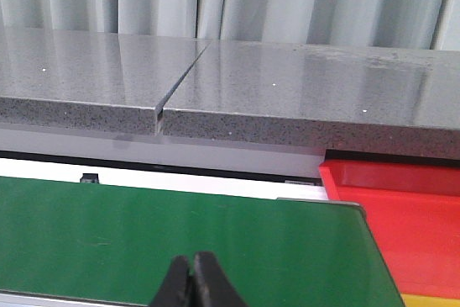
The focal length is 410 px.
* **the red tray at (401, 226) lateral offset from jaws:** right 23.9 cm
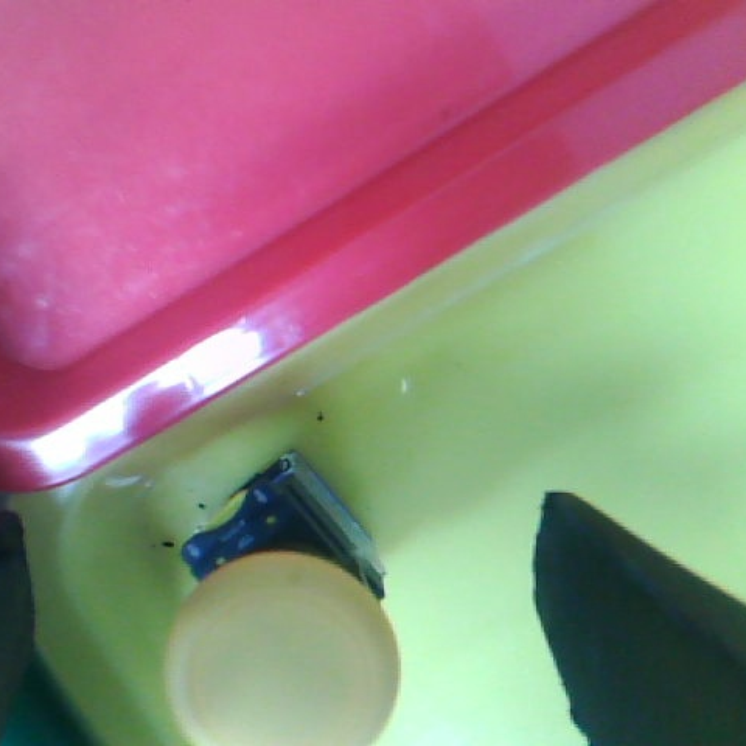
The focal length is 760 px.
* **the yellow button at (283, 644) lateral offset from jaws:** left 0.1 cm
